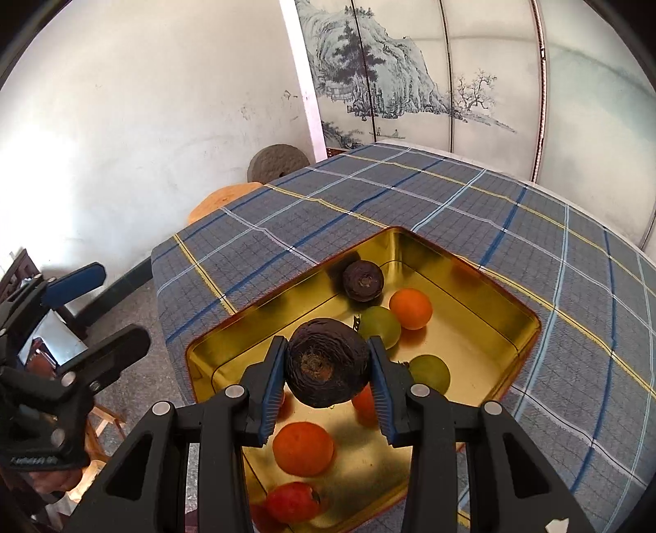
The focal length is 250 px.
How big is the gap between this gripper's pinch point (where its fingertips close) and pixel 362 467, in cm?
9.9

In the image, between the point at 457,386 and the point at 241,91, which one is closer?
the point at 457,386

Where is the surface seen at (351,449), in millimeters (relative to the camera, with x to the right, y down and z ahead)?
(18, 122, 150)

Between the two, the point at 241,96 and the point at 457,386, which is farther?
the point at 241,96

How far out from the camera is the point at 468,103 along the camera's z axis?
2.383 feet

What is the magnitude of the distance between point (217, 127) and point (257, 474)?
166.8 centimetres

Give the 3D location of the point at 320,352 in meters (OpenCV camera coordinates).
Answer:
(-0.003, 0.031, 0.104)

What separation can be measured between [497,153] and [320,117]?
1.25m

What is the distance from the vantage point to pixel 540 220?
11.66 inches

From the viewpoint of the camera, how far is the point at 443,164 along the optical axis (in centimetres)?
47.6

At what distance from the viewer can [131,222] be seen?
119.7 centimetres

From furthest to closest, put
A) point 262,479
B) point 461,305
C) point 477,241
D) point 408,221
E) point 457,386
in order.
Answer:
point 408,221
point 477,241
point 461,305
point 457,386
point 262,479

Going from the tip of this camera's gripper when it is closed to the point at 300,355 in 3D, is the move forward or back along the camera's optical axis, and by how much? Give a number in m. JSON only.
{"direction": "back", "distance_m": 0.025}

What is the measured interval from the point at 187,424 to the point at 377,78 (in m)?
1.49

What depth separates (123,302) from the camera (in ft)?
4.35

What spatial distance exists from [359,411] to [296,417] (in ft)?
0.16

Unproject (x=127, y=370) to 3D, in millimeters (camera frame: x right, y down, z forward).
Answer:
(-1058, 486, 961)

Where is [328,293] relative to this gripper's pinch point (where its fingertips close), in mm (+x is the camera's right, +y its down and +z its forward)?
(1, -22, 116)

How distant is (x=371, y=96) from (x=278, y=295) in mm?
1399

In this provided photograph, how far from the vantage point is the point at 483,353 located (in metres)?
0.18

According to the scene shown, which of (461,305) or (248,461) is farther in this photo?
(461,305)

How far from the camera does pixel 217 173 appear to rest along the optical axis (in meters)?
1.42

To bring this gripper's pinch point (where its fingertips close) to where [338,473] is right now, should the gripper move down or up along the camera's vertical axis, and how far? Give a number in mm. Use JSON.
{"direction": "down", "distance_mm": 100}

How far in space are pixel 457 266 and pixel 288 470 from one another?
0.682 feet

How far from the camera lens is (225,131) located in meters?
1.30

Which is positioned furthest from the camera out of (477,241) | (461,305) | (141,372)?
(141,372)

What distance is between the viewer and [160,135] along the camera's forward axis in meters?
1.06
